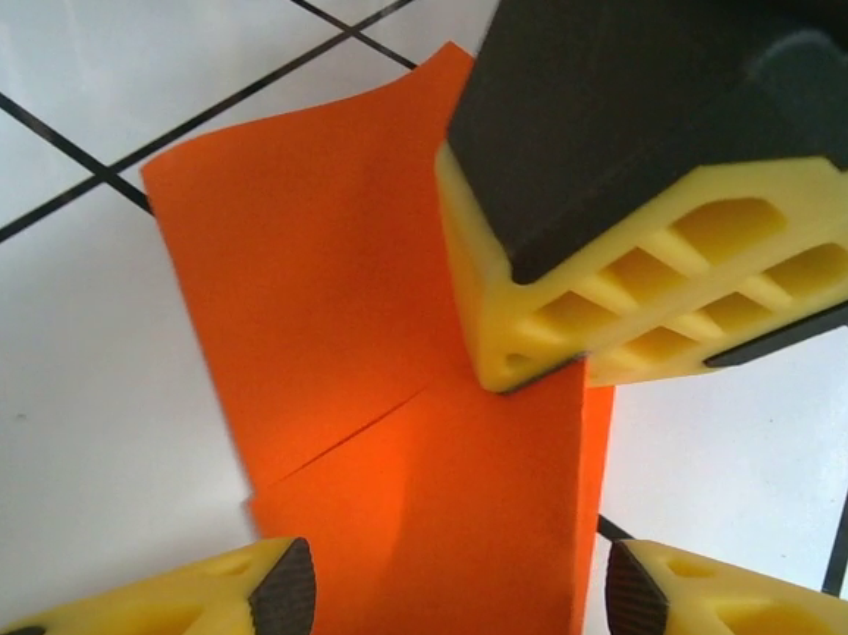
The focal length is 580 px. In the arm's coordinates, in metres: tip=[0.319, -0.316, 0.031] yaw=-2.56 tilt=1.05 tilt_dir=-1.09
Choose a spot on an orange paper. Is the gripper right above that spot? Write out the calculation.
Orange paper: at (440, 494)
Spot straight below the gripper: (447, 583)
Offset right in the picture ≈ -0.002 m
Offset up in the picture ≈ 0.017 m
Picture right, in the arm's axes = (cos(yaw), sin(yaw)) = (cos(-2.56), sin(-2.56)) = (-0.836, -0.549)
Picture up, in the arm's axes = (-sin(yaw), cos(yaw)) = (0.549, -0.836)
Move = offset right * picture right + offset up * picture up = -0.002 * (-0.836, -0.549) + 0.017 * (0.549, -0.836) = (0.011, -0.013) m
Target = tip + move = (0.319, -0.316) + (0.011, -0.013) = (0.330, -0.329) m
Length of the move = sqrt(0.011^2 + (-0.013)^2) = 0.017 m
Lined up (within 0.02 m)? 0.017 < 0.02, so yes
